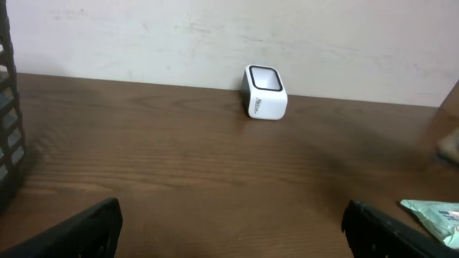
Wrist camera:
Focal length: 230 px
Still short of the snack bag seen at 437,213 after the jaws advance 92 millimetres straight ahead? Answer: yes
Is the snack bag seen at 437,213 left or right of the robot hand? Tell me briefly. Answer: To line up with the snack bag seen at 437,213, the gripper must shift right.
